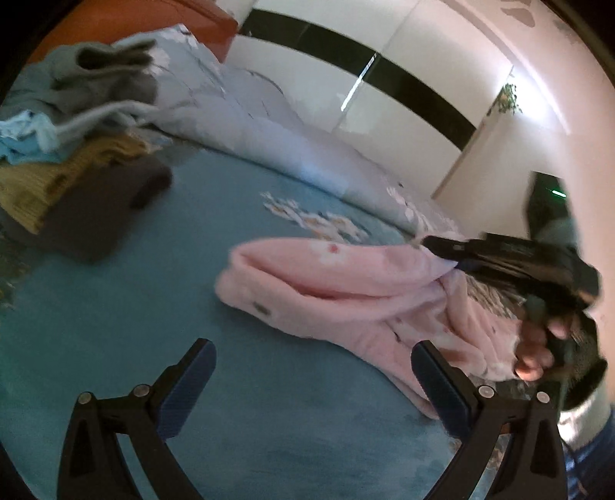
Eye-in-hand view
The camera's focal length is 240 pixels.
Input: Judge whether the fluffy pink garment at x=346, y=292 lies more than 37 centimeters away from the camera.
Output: no
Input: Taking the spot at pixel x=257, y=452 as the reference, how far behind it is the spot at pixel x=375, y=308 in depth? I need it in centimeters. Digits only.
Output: 8.1
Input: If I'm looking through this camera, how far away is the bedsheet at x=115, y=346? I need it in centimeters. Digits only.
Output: 12.9
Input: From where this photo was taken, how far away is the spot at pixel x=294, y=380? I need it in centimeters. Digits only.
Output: 19.5
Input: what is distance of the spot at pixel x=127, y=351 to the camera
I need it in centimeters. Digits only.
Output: 13.3
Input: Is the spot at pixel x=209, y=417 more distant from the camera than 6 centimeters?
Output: yes
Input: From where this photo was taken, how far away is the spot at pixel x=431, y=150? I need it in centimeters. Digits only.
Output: 158.9
